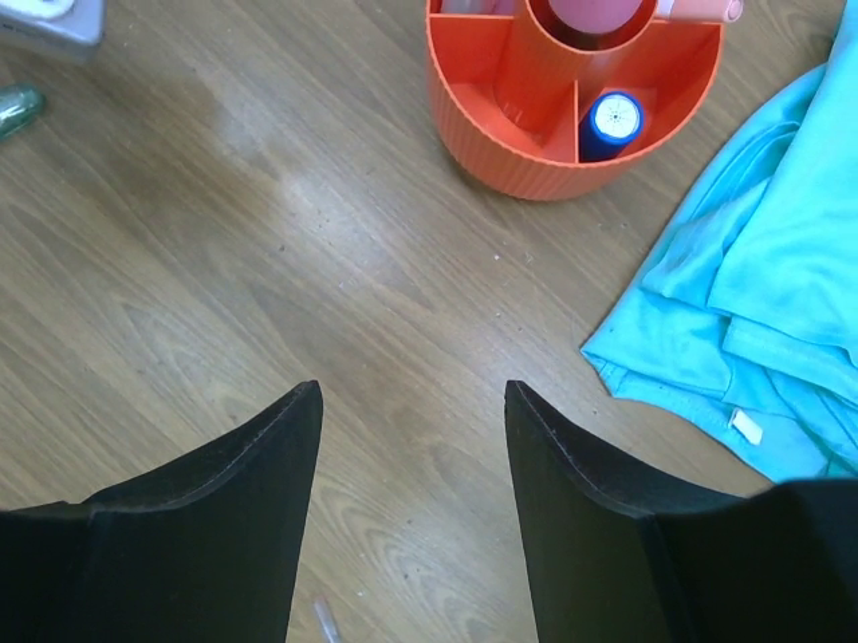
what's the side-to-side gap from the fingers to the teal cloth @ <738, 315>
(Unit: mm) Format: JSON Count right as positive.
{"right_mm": 202}
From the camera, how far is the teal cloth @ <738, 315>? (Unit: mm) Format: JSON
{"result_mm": 333}
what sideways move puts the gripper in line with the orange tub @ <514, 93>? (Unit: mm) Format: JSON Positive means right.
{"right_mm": 54}
